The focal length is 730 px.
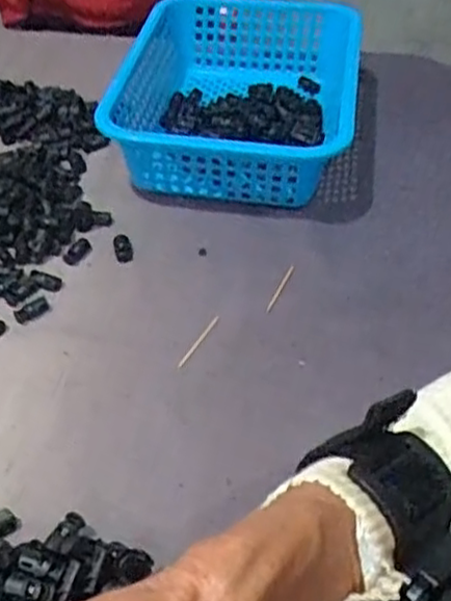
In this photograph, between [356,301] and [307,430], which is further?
[356,301]

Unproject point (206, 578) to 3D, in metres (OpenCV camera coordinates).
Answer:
(-0.005, 0.079, 0.202)

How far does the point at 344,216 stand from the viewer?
684 mm

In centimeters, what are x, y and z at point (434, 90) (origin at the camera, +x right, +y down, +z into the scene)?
(25.4, -25.4, 91.2)

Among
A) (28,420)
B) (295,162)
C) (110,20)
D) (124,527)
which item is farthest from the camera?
(110,20)

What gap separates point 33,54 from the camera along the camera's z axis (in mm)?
956

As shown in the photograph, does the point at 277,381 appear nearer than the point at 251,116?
Yes

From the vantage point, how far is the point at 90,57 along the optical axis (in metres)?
0.948

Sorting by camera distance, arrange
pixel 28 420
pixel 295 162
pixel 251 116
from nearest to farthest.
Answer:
pixel 28 420
pixel 295 162
pixel 251 116

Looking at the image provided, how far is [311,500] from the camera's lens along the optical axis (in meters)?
0.237

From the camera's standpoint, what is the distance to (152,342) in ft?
1.794

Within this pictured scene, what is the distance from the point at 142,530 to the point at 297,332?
201 mm

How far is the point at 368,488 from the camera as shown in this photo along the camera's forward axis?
0.823 ft

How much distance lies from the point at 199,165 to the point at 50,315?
18.9 cm

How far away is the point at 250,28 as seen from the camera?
0.837 m

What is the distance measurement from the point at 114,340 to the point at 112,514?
5.74 inches

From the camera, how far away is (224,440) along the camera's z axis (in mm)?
482

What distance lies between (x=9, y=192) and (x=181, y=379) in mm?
242

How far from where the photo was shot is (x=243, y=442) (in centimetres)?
48.3

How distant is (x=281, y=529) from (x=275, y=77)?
68.1cm

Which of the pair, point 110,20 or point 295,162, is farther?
point 110,20

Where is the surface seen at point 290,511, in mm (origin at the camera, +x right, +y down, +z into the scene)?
(21, 67, 229)

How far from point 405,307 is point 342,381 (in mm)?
121
